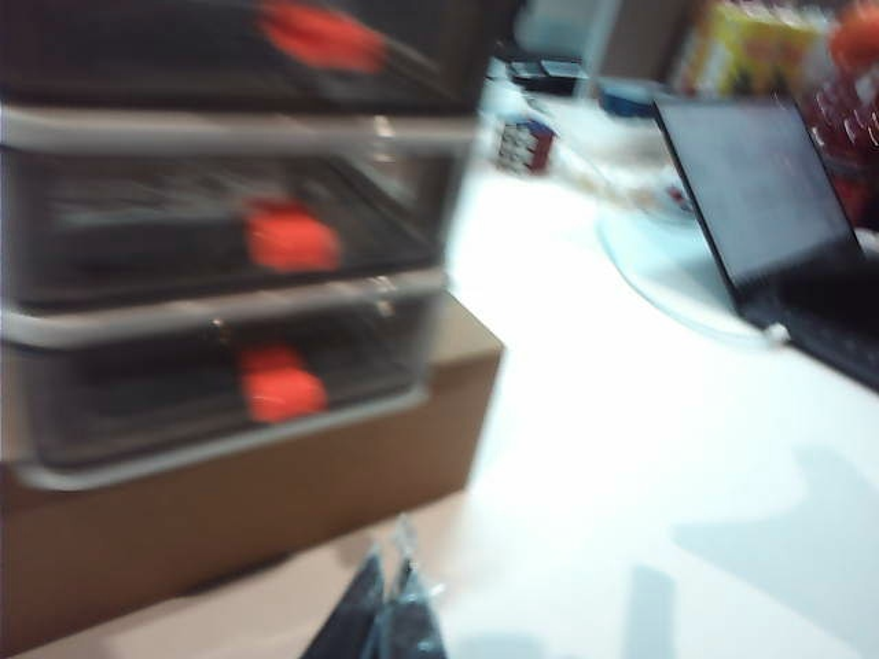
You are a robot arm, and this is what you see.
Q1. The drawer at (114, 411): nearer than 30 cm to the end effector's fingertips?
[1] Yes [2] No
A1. [1]

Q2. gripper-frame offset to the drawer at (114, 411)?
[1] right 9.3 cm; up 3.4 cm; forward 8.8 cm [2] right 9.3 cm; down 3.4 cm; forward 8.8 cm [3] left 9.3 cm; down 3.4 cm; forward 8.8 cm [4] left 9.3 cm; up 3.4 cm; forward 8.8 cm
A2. [3]

